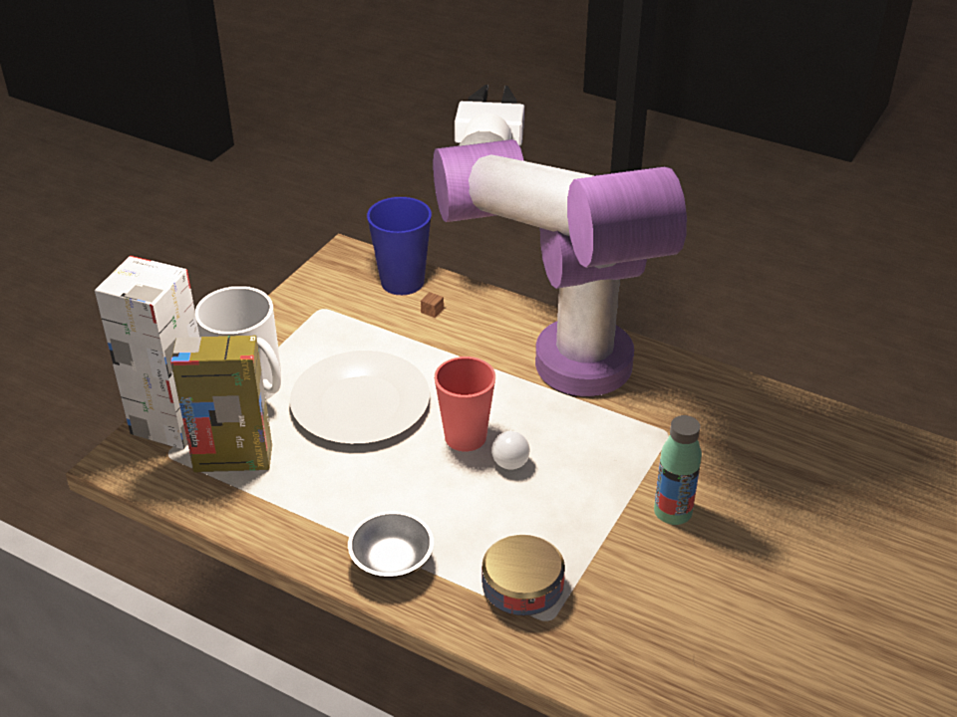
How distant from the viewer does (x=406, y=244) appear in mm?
1612

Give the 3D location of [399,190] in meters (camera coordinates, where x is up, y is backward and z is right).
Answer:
(0.433, -3.235, -0.204)

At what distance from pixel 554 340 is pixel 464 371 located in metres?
0.16

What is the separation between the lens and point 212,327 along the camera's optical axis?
151.6 cm

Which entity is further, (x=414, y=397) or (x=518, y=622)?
(x=414, y=397)

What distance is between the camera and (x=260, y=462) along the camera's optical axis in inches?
55.81

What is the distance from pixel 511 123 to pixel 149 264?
0.55 meters

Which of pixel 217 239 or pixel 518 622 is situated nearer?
pixel 518 622

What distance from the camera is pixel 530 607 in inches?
49.46

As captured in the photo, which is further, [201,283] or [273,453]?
[201,283]

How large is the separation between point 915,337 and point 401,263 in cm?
156.7

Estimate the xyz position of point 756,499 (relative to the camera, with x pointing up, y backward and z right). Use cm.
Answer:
(-15.7, -139.2, 30.8)

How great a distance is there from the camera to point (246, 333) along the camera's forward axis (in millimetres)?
1441

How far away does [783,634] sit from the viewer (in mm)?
1251

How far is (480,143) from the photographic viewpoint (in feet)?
5.16

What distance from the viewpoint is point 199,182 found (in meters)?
3.26

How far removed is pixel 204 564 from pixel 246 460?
93.4 centimetres
